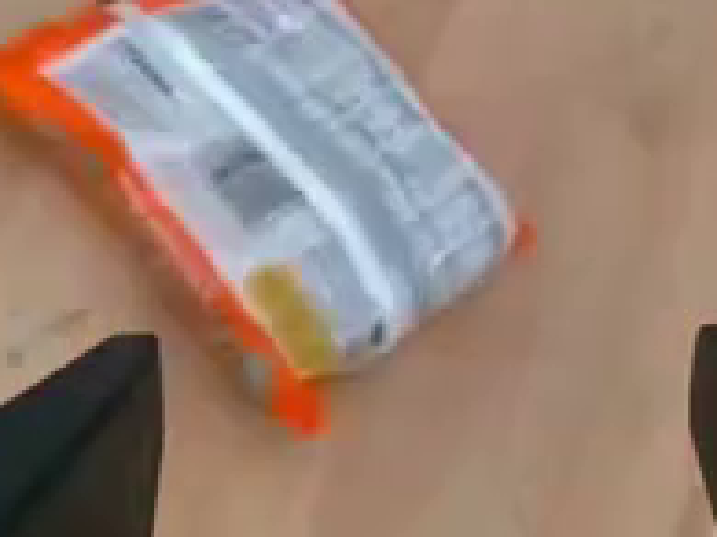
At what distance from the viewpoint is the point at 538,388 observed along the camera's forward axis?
1.291 feet

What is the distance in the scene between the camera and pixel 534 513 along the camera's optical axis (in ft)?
1.239

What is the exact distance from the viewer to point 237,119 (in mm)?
348

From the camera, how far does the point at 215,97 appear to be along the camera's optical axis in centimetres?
35.0

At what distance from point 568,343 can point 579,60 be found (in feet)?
0.374

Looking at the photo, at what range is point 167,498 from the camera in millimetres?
337

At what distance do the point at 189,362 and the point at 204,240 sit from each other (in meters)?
0.041

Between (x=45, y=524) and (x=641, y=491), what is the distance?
1.123 ft

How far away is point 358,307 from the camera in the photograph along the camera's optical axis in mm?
338

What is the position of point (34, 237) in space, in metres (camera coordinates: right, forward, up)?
(-0.095, 0.347, 0.009)

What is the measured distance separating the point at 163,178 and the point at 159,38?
0.052 meters

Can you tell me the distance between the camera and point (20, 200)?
1.148ft

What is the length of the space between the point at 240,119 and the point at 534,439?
138 millimetres

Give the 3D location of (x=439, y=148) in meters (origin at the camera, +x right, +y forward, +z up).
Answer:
(0.024, 0.366, 0.037)

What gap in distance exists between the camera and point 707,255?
0.439 m

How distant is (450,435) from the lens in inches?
14.79

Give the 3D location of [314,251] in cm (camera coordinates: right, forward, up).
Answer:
(-1.3, 33.6, 0.5)
